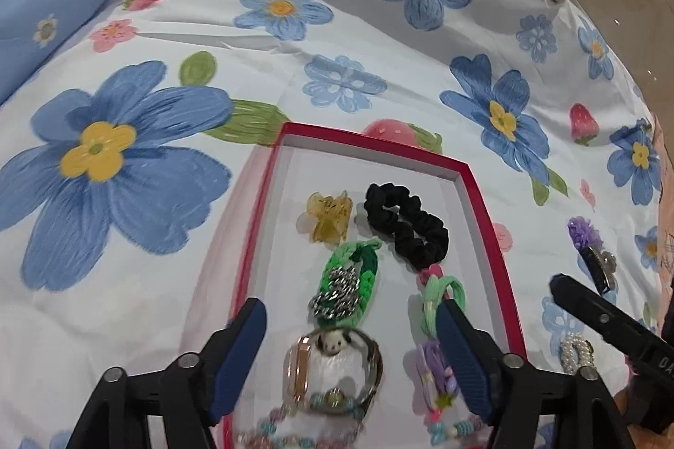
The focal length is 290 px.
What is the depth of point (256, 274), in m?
0.194
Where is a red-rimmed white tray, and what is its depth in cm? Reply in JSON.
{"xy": [486, 221], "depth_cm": 26.9}
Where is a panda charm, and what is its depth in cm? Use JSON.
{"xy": [332, 342], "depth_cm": 17.2}
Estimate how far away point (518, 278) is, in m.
0.277
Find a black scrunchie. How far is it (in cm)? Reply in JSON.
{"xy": [409, 225], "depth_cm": 24.4}
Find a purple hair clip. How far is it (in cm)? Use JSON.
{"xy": [590, 248], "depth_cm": 35.3}
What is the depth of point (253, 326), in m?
0.098
